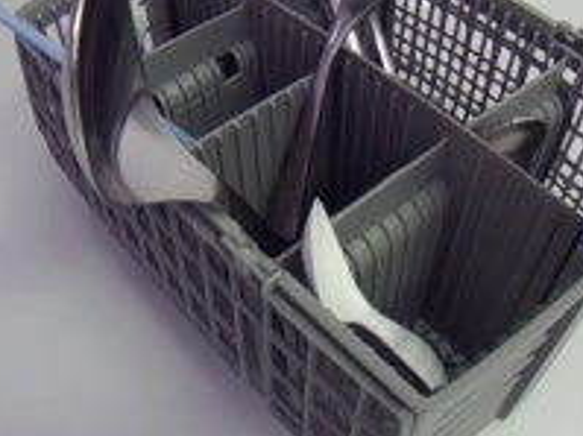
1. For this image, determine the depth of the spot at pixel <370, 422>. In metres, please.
0.16 m
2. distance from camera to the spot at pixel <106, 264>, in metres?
0.31 m
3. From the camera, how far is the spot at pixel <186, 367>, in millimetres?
277 mm
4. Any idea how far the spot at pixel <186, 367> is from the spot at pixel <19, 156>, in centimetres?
17 cm
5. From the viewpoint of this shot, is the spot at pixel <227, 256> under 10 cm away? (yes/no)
no
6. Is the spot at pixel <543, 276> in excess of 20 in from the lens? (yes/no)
no
